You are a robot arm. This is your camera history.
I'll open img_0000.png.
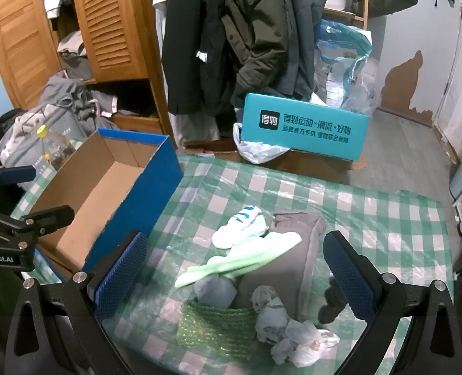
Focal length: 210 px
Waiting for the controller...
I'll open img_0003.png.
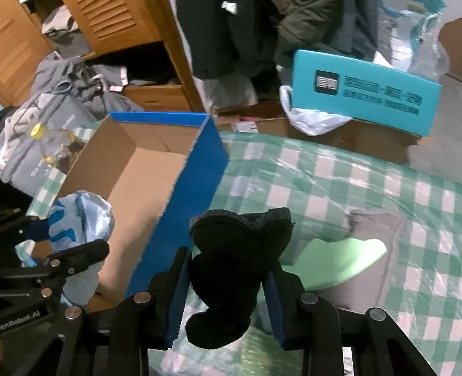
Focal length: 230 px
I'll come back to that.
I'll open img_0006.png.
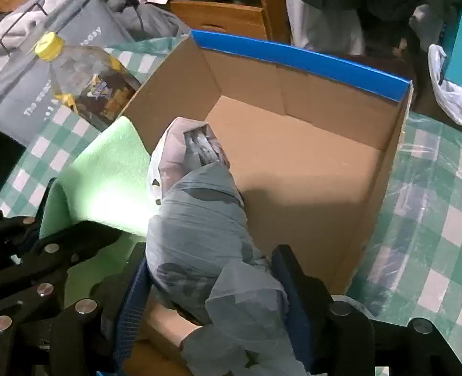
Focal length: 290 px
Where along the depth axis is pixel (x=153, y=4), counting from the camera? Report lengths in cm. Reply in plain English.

The distance from the camera to pixel (x=153, y=4) comes out to 80.4 cm.

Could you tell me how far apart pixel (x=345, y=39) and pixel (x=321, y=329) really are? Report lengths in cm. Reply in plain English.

The distance of pixel (x=345, y=39) from pixel (x=321, y=329) is about 77.9 cm.

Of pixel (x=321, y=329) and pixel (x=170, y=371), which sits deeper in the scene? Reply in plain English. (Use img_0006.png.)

Of pixel (x=321, y=329) and pixel (x=170, y=371), the camera is farther from pixel (x=170, y=371).

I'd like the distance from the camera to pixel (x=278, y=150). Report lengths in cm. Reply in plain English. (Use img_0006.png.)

From where the picture was taken, pixel (x=278, y=150) is about 32.1 cm away.

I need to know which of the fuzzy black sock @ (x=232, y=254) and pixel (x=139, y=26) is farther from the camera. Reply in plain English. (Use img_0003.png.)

Between the fuzzy black sock @ (x=232, y=254) and pixel (x=139, y=26), the greater distance from the camera belongs to pixel (x=139, y=26).

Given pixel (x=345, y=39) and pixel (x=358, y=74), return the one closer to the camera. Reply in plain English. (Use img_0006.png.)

Of pixel (x=358, y=74) and pixel (x=345, y=39), the one nearer the lens is pixel (x=358, y=74).

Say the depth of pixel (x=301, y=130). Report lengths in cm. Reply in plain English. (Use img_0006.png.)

The depth at pixel (x=301, y=130) is 32.2 cm.

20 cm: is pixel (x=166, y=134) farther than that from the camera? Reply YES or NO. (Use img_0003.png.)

YES

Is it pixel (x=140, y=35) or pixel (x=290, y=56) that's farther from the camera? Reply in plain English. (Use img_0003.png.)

Ranking pixel (x=140, y=35) and pixel (x=290, y=56) by depth, the farther comes out as pixel (x=140, y=35).

